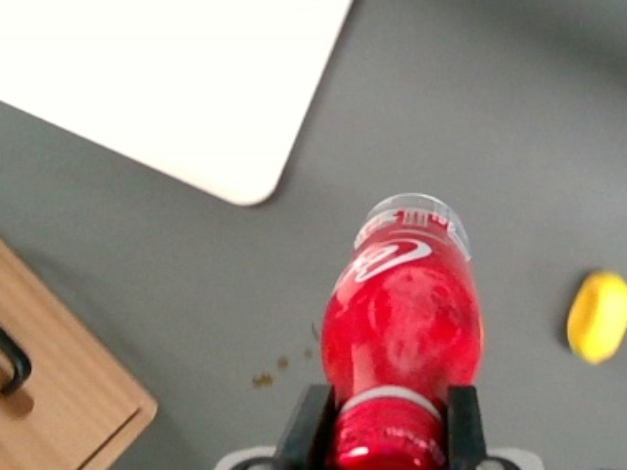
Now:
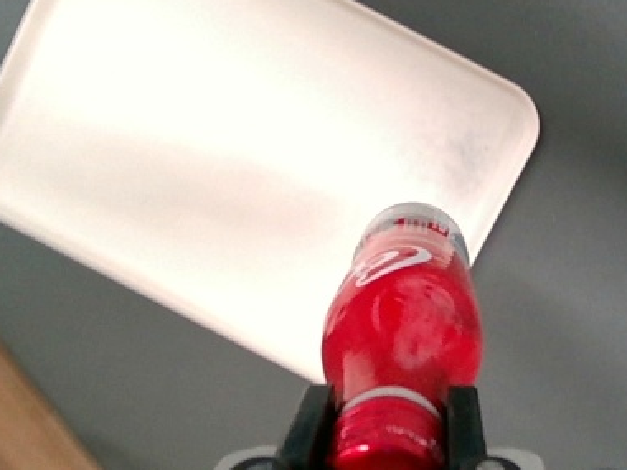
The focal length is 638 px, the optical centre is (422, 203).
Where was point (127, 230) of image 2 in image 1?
[36, 73]
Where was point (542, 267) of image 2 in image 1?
[380, 84]
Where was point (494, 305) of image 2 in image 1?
[343, 119]
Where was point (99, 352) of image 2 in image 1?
[25, 178]
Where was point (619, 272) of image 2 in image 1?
[445, 85]
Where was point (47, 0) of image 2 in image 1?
out of view
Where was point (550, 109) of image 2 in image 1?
out of view
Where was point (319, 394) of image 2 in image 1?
on the gripper
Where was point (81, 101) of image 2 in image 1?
out of view
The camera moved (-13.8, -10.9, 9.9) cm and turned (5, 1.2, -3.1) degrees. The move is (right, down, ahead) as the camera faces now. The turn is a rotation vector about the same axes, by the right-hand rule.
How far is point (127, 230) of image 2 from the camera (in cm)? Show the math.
Match in image 1: (36, 73)
Lens distortion: small
Without the rotation = (36, 73) rotated by (-5, -1.2, 3.1) degrees = (30, 108)
Disparity in y = 108 - 230 = -122 px
Pixels from centre = 108 - 203 = -95 px
Depth = (focal length * move down - pixels from centre * move ahead) / disparity = (638 * (-10.9) - (-95) * 9.9) / (-122) = (-6954.2 - (-940.5)) / (-122) = -6013.7 / (-122) = 49.3 cm
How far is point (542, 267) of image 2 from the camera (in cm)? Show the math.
Match in image 1: (380, 84)
Lens distortion: small
Without the rotation = (380, 84) rotated by (-5, -1.2, 3.1) degrees = (372, 138)
Disparity in x = 372 - 542 = -170 px
Pixels from centre = 372 - 422 = -50 px
Depth = (focal length * move right - pixels from centre * move ahead) / disparity = (638 * (-13.8) - (-50) * 9.9) / (-170) = (-8804.4 - (-495)) / (-170) = -8309.4 / (-170) = 48.9 cm
